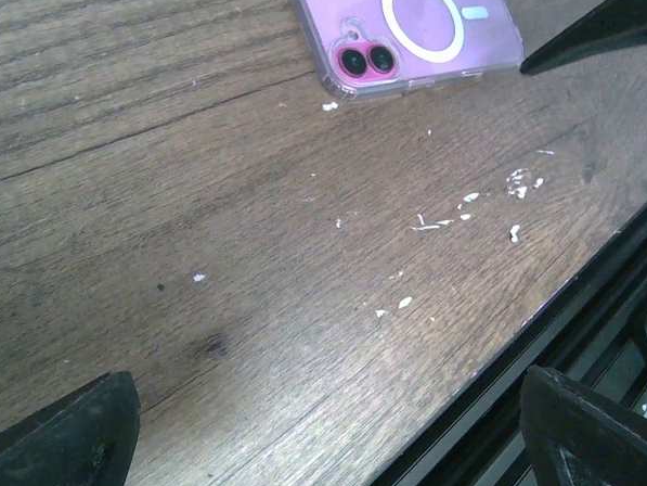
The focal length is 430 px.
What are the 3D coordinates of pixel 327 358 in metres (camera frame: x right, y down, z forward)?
(0.002, 0.051, 0.188)

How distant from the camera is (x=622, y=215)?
0.298 m

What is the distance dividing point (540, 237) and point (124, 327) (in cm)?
23.3

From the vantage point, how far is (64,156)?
0.161 metres

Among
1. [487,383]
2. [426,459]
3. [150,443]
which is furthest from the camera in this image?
[487,383]

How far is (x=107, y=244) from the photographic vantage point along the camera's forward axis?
161 mm

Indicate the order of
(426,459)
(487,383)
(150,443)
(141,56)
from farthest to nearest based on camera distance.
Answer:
(487,383)
(426,459)
(141,56)
(150,443)

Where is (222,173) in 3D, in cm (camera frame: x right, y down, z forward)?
(-4.4, -3.0, 18.5)

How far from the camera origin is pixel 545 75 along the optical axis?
29.2 centimetres

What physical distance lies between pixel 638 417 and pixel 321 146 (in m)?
0.167

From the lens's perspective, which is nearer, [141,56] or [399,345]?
[141,56]

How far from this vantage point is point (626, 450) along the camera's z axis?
0.062 meters

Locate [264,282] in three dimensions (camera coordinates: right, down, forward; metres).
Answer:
(-0.025, 0.017, 0.183)

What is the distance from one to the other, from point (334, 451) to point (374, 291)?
0.239 ft

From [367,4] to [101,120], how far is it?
5.89 inches

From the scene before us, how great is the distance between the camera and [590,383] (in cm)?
25.1

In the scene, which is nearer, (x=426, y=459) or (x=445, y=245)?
(x=426, y=459)

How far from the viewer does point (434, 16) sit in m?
0.244

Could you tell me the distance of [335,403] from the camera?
7.32 inches

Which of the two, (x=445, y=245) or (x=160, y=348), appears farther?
(x=445, y=245)

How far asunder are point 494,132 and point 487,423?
168mm

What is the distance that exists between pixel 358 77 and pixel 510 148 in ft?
0.376

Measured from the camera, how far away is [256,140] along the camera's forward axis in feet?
0.636
